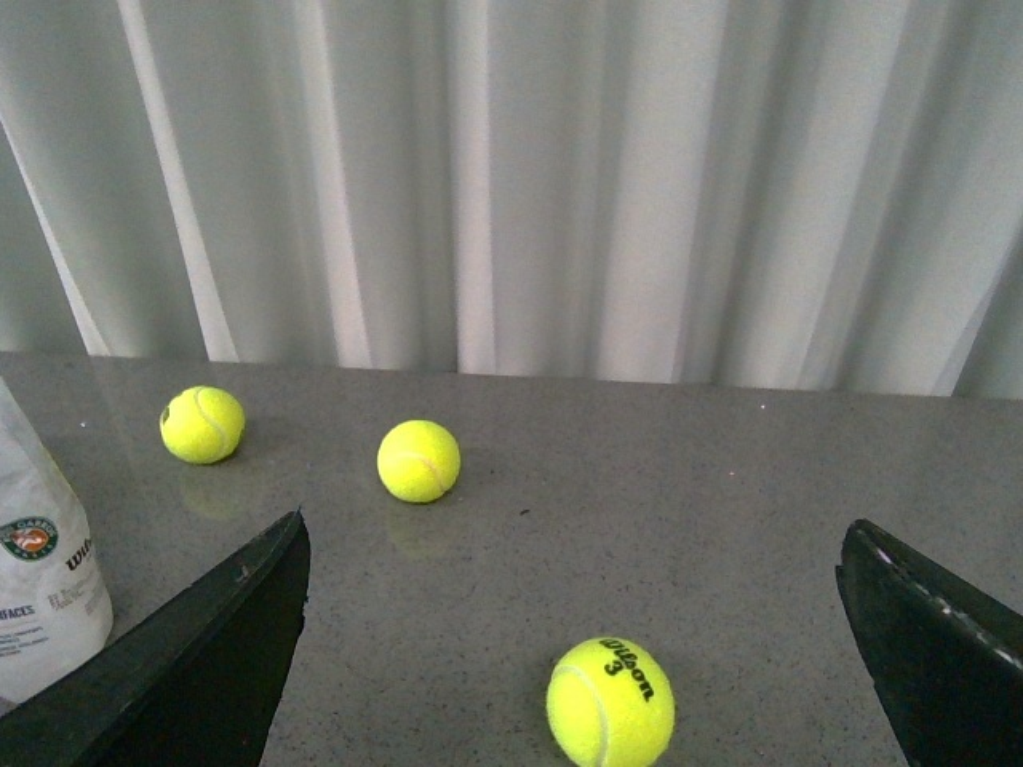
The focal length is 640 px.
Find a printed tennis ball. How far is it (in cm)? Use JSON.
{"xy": [609, 691], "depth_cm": 30.7}
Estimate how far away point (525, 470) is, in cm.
57.4
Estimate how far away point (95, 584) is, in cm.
37.0
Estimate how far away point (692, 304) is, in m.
0.686
